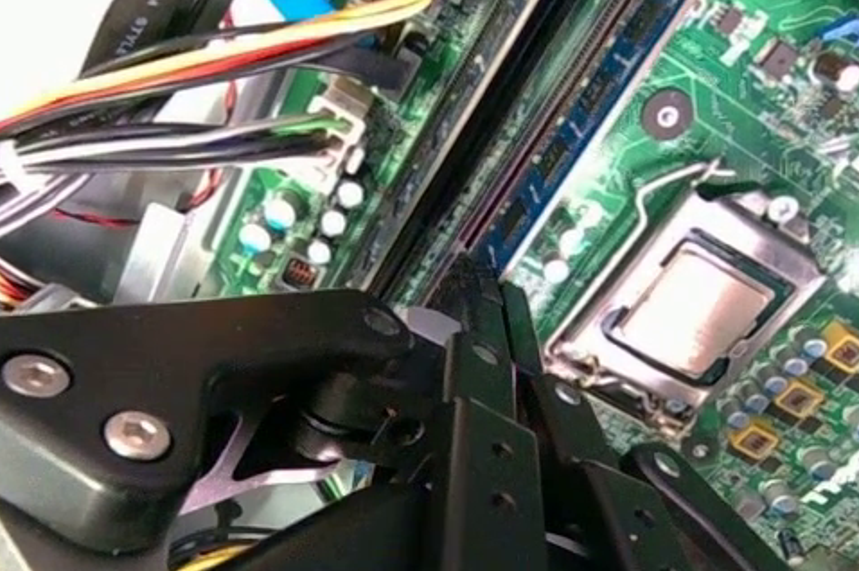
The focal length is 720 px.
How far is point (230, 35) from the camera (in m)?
0.116
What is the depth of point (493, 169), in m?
0.174
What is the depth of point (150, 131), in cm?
12.4
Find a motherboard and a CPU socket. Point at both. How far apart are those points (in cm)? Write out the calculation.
Motherboard: at (735, 189), depth ≈ 17.4 cm
CPU socket: at (674, 318), depth ≈ 19.0 cm
Difference in the image plane ≈ 3.2 cm
Depth difference = 19.0 - 17.4 = 1.6 cm
Distance = √(difference in the image plane² + depth difference²) = √(3.2² + 1.6²) = 3.6 cm
